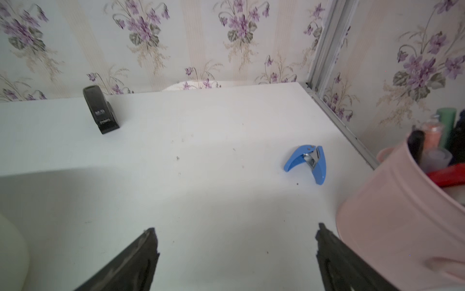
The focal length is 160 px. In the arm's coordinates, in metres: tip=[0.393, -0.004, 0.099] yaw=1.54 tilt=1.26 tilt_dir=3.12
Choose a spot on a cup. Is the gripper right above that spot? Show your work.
Cup: pixel (402, 221)
Spot straight below the gripper: (237, 273)
Error right in the picture: about 0.122 m
Error up in the picture: about 0.020 m
Picture right, in the arm's axes = (cos(yaw), sin(yaw)) = (cos(1.54), sin(1.54)) = (0.031, 1.000)
Picture up, in the arm's axes = (-sin(yaw), cos(yaw)) = (-1.000, 0.031)
Move = error right * picture right + error up * picture up = 0.122 * (0.031, 1.000) + 0.020 * (-1.000, 0.031) = (-0.016, 0.123) m
Target = tip + move = (0.393, -0.004) + (-0.016, 0.123) = (0.377, 0.119) m
Distance to move = sqrt((-0.016)^2 + 0.123^2) = 0.124 m
Lined up (within 0.02 m)? 0.124 >= 0.02, so no
